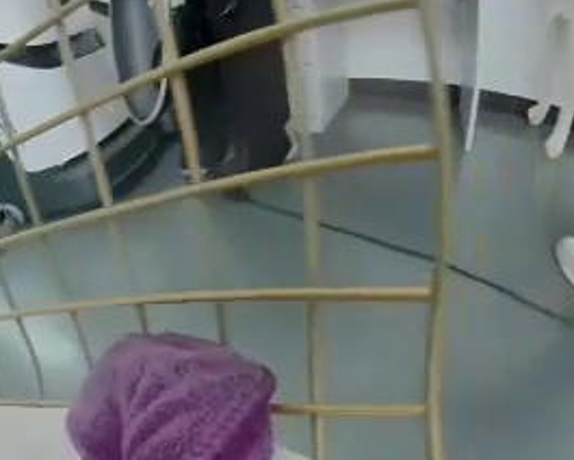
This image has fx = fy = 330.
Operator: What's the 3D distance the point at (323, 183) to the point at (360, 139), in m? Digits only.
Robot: 0.36
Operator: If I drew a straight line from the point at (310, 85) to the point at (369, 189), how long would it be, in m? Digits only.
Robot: 0.55
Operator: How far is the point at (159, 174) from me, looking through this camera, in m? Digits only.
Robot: 1.45
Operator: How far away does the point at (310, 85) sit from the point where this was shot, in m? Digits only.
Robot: 1.42
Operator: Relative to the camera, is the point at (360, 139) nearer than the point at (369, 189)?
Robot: no
